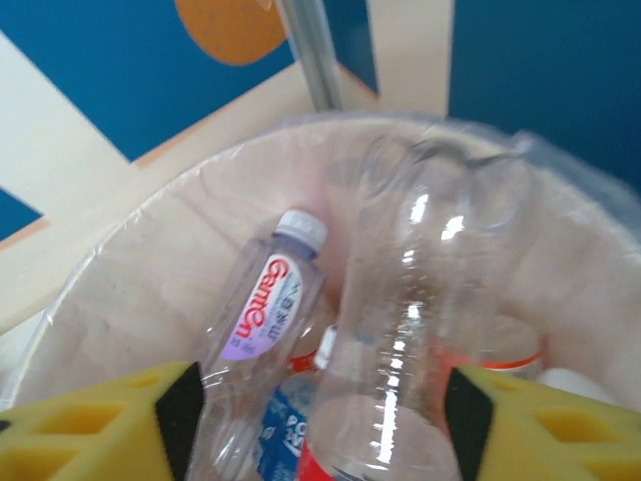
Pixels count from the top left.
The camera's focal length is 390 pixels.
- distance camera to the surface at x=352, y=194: 9.7 inches.
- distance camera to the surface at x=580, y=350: 7.1 inches.
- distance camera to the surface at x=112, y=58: 15.9 inches.
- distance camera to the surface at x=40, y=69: 14.9 inches.
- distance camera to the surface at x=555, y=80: 8.8 inches.
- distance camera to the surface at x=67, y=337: 7.6 inches.
